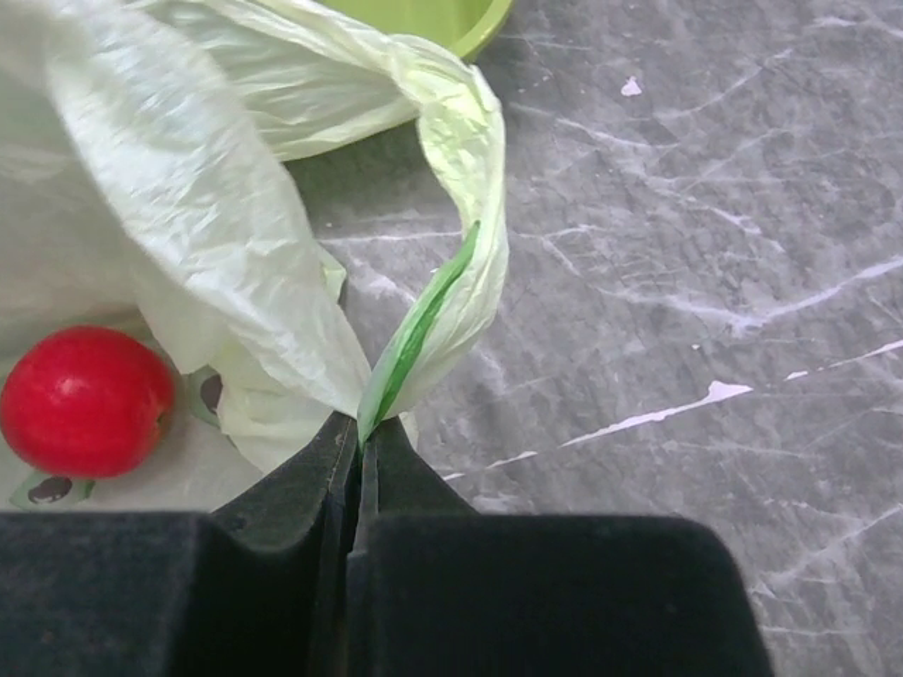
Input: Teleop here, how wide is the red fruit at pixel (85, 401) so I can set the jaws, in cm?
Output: 6.9 cm
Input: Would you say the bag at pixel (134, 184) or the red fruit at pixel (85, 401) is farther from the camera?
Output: the red fruit
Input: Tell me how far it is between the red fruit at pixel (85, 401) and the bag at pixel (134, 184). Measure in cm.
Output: 17.2 cm
